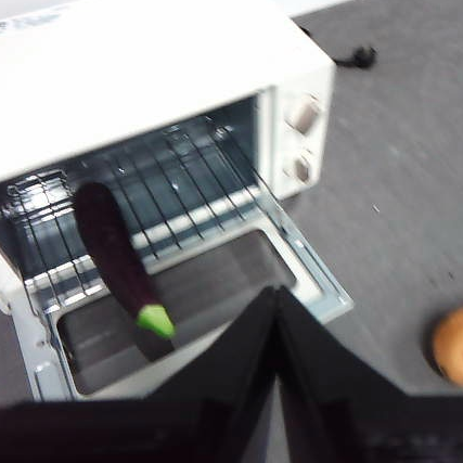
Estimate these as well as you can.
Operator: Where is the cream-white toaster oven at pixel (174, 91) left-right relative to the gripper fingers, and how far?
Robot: Left by 88 mm.
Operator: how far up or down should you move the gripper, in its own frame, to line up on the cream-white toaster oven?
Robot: Up by 13 mm.
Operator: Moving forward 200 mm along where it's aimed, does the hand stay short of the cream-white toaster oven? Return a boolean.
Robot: True
